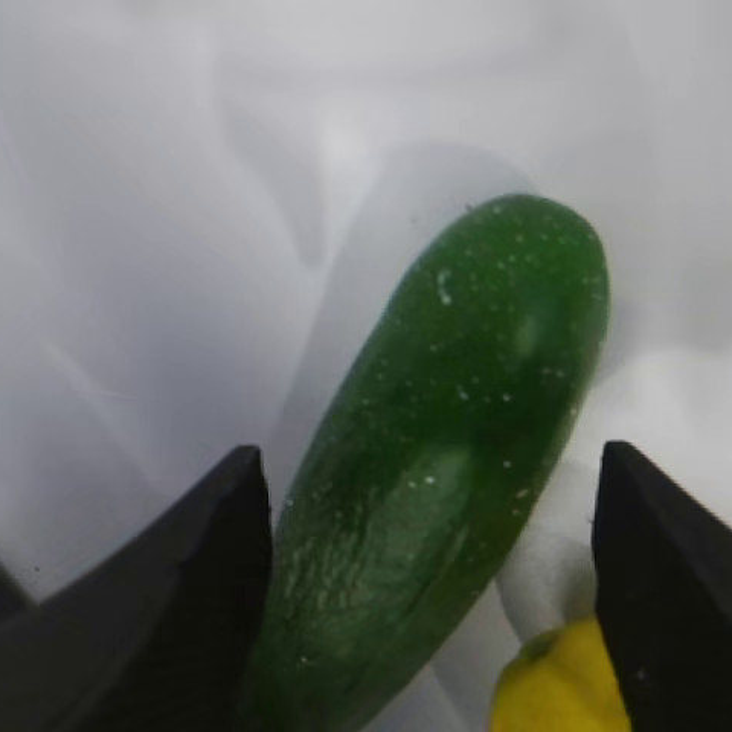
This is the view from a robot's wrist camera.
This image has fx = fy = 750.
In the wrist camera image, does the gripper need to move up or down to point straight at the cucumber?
up
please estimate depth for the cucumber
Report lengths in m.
0.117
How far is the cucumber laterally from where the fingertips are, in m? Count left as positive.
-0.003
